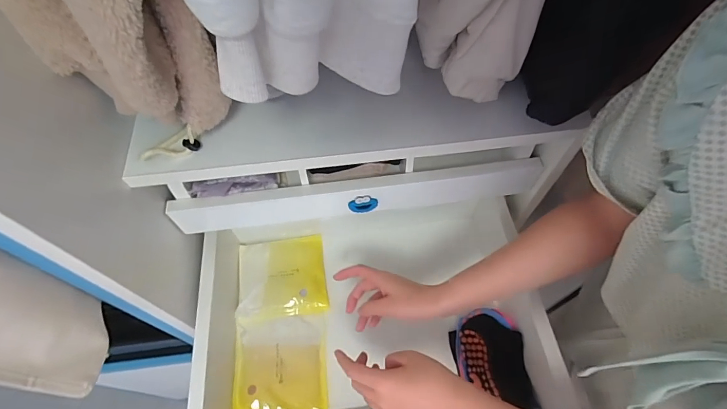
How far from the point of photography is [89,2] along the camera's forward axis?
8.40 inches

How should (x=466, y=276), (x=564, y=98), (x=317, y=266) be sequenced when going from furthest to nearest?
(x=317, y=266), (x=466, y=276), (x=564, y=98)

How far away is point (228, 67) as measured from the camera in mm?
228

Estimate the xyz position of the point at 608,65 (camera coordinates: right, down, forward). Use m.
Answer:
(0.206, -0.117, 0.324)

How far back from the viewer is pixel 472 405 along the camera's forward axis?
1.189 feet

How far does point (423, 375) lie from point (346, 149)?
0.244m

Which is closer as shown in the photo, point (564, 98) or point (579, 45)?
point (579, 45)

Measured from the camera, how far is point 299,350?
1.922 ft

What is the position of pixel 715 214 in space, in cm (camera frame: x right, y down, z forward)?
(20.7, 0.6, 22.6)

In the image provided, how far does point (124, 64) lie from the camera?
0.250 m

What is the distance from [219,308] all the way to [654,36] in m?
0.745

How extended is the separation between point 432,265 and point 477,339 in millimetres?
143

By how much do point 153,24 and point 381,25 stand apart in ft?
0.575

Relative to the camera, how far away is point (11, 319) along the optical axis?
30.9cm

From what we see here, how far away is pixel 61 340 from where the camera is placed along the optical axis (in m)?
0.355

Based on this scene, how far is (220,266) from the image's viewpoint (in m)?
0.759

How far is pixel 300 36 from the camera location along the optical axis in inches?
8.68

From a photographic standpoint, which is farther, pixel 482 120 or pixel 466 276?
pixel 466 276

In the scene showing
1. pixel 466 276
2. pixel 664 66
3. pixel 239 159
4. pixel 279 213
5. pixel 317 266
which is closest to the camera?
pixel 664 66

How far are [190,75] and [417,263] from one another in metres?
0.466

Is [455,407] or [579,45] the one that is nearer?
[579,45]

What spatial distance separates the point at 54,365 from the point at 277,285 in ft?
1.026

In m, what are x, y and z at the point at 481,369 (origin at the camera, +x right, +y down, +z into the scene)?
(0.166, 0.233, 0.543)
